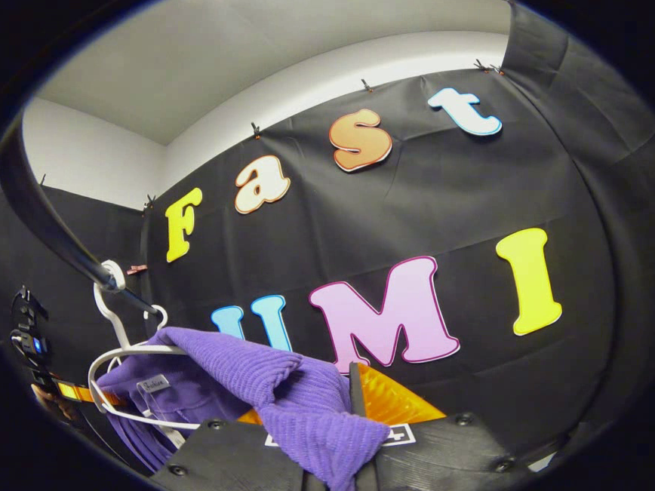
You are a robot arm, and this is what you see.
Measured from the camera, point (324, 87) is 136.7cm away.
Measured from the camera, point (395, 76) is 82.2cm away.
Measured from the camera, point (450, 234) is 54.6cm away.
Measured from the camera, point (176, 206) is 98.4cm away.
